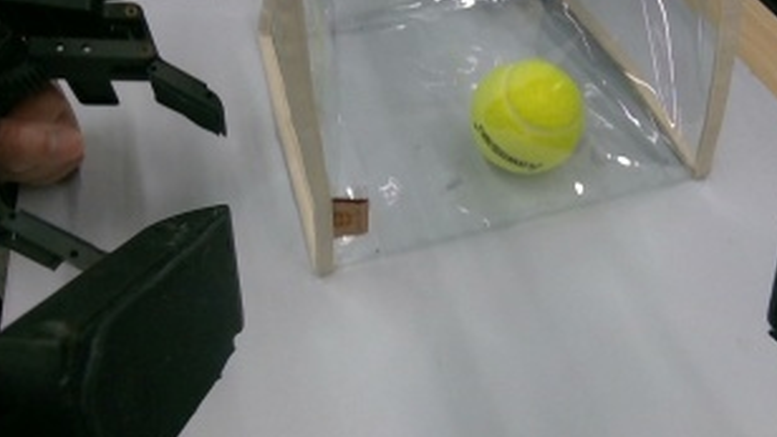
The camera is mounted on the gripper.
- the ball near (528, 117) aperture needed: 62 millimeters
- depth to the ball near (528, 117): 300 millimeters
